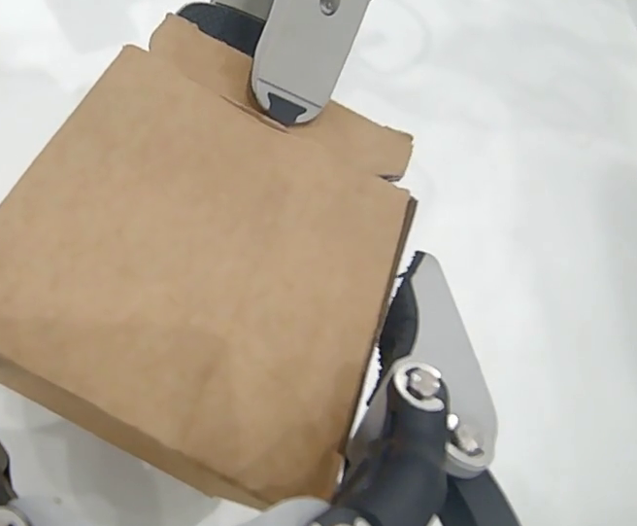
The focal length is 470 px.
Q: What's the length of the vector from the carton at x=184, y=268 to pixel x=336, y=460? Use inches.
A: It's about 2in.
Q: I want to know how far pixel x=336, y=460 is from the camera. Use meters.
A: It's roughly 0.09m from the lens.
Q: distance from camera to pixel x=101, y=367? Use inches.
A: The depth is 3in.
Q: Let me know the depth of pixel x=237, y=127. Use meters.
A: 0.11m from the camera.
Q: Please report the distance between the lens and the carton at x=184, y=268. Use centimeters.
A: Around 9cm.
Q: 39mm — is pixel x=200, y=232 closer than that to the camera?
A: no
